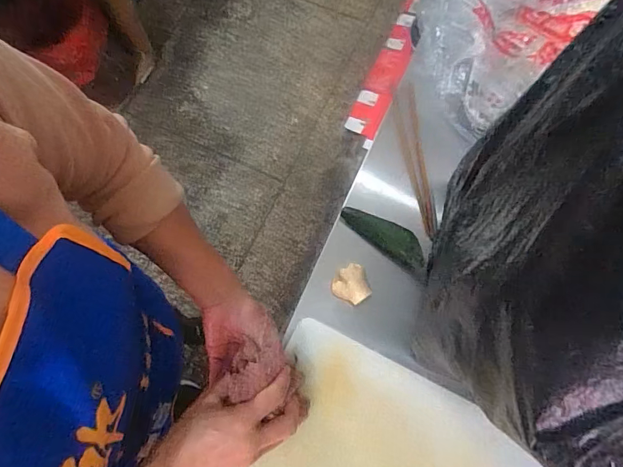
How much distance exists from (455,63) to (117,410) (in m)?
0.60

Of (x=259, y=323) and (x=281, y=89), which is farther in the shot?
(x=281, y=89)

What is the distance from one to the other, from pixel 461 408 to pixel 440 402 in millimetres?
22

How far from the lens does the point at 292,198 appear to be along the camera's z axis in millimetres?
1442

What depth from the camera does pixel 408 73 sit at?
0.64 metres

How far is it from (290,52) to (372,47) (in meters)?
0.32

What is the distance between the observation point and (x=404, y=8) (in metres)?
1.68

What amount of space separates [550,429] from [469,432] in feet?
1.05

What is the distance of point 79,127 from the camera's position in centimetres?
31.8

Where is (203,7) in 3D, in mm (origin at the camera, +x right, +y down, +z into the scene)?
(-448, -932, 1658)

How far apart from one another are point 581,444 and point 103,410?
0.26 m

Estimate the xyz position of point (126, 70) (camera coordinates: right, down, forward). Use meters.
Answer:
(-0.699, -0.617, 1.494)

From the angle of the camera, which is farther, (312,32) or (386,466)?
(312,32)

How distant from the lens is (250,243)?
138.6 cm

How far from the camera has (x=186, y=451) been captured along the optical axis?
1.191 feet

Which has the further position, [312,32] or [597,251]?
[312,32]

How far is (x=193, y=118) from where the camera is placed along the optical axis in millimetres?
1521

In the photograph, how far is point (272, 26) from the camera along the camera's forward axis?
5.442 feet

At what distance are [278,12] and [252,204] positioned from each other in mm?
835

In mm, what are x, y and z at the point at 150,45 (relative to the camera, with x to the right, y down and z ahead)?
(-631, -736, 1552)

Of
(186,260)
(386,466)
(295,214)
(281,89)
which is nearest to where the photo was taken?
(186,260)

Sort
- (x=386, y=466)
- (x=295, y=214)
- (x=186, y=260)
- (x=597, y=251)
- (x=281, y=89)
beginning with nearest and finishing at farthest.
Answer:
(x=597, y=251) → (x=186, y=260) → (x=386, y=466) → (x=295, y=214) → (x=281, y=89)

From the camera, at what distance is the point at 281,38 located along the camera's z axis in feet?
5.32
